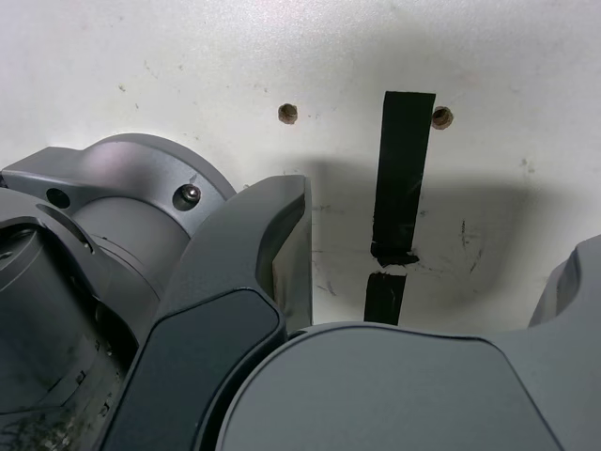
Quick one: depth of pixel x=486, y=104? approximately 14.0 centimetres
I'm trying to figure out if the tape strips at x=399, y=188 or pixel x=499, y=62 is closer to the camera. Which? pixel x=499, y=62
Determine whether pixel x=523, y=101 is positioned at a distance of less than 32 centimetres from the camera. yes
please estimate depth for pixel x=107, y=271 approximately 12.5 centimetres
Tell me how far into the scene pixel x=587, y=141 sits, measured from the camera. approximately 14.1 centimetres
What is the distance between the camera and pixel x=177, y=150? approximately 16.8 centimetres
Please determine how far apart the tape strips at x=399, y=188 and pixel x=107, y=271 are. approximately 12.3 centimetres
